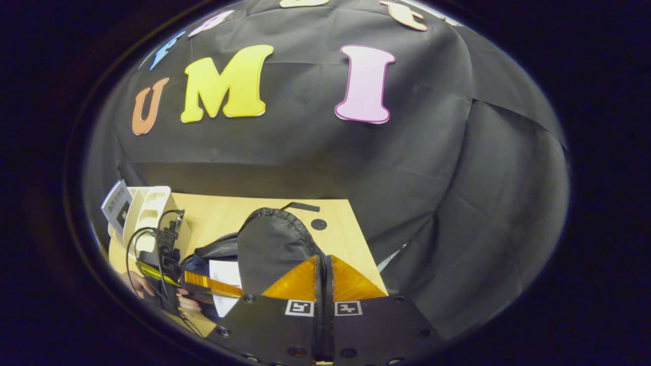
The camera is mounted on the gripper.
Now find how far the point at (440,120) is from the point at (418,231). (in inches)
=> Roughly 24.0 in in a straight line.
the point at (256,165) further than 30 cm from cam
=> Yep
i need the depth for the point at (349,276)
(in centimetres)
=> Roughly 10.4 cm from the viewpoint.
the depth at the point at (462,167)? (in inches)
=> Around 19.5 in.
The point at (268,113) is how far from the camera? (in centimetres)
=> 43.6 cm from the camera.
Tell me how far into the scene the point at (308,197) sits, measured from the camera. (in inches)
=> Roughly 27.0 in.
